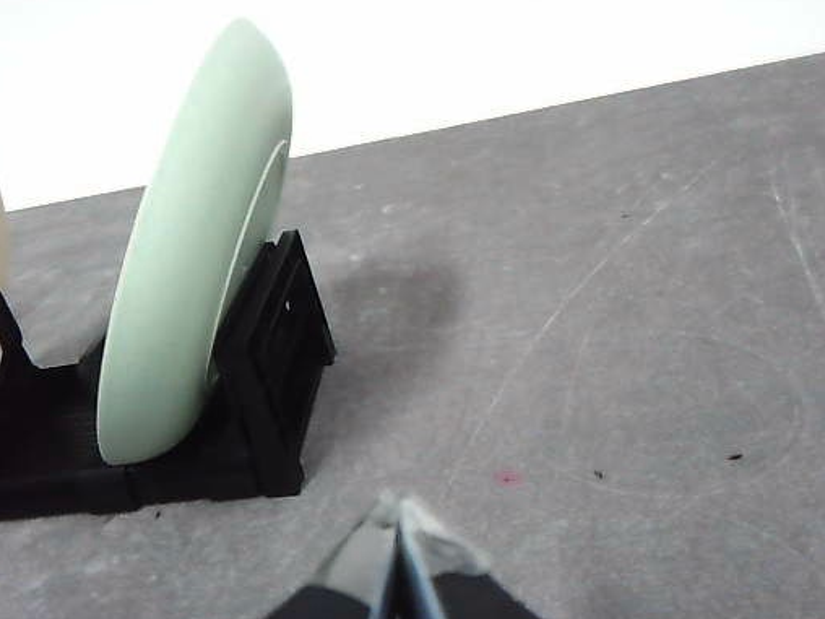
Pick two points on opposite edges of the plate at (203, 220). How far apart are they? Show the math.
Actual span: about 17.7 cm
Edges: (115, 463), (269, 42)
Span in the image = sqrt((269 - 115)^2 + (463 - 42)^2) = 448 px
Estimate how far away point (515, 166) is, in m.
0.60
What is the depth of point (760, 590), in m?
0.24
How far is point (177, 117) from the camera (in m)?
0.24
